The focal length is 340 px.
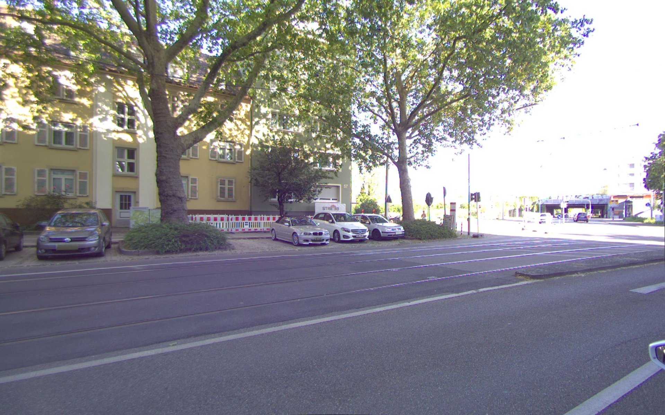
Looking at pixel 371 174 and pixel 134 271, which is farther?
pixel 371 174

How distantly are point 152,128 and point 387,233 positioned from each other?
12295 millimetres

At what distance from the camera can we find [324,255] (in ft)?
35.6

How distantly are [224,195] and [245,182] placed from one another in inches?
77.4

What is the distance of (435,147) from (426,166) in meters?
1.95

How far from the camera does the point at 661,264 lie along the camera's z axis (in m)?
9.49

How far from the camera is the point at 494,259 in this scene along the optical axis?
10.1 meters

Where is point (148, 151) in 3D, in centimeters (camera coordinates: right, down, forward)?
(-1307, -394, 2390)

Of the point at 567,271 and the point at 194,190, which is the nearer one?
the point at 567,271

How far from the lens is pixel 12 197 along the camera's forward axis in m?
20.2

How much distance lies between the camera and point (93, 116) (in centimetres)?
2228

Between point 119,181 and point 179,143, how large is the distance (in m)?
11.5

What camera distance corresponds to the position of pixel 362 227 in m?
17.9

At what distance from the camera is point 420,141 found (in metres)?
26.2

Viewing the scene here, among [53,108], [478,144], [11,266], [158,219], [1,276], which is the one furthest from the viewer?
[478,144]

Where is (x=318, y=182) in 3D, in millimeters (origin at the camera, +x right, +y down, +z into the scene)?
(-1501, -2480, 31354)

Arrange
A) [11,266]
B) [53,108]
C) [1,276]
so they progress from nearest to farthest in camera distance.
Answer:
[1,276] < [11,266] < [53,108]

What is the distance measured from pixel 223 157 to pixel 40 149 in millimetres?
11099

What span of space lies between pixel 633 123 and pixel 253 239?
18663mm

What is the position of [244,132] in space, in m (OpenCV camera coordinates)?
(-7.37, -6.12, 27.86)

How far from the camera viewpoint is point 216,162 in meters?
26.6

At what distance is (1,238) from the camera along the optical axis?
11000mm
